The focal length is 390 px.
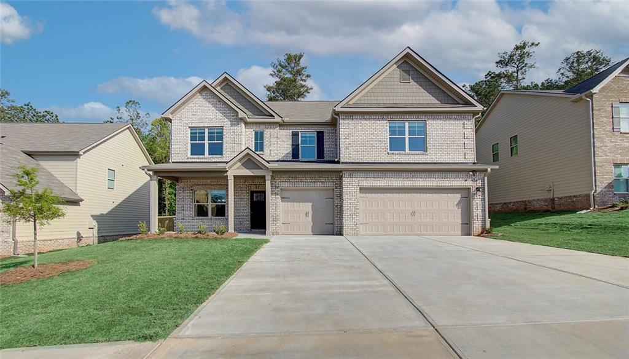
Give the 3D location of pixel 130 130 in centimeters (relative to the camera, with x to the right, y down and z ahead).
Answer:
(-1181, -314, 2477)

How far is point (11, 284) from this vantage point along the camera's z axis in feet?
26.6

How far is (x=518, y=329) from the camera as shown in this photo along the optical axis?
4840 millimetres

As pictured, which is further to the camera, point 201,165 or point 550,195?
point 550,195

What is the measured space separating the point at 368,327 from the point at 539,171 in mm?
21702

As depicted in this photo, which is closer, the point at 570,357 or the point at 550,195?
the point at 570,357

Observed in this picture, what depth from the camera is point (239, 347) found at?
4453mm

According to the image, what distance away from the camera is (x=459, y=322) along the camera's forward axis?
511cm

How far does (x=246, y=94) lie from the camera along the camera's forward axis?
66.1 ft

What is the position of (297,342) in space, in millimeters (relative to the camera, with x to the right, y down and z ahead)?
(-200, 1929, 4562)

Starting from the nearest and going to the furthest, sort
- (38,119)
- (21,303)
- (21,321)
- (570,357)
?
(570,357) → (21,321) → (21,303) → (38,119)

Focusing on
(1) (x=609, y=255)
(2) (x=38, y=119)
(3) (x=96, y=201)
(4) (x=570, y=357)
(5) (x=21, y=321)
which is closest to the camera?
(4) (x=570, y=357)

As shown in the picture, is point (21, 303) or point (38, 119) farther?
point (38, 119)

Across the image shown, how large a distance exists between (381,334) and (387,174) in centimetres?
1308

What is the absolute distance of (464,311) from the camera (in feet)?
18.2

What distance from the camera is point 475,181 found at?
57.4ft

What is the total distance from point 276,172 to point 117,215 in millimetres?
11609

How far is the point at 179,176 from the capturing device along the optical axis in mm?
18719

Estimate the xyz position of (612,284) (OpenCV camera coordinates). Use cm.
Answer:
(546, 192, 706)

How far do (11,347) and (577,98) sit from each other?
23170 millimetres

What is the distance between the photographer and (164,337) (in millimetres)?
4715

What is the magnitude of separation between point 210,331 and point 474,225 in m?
15.1

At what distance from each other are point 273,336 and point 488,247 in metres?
10.2
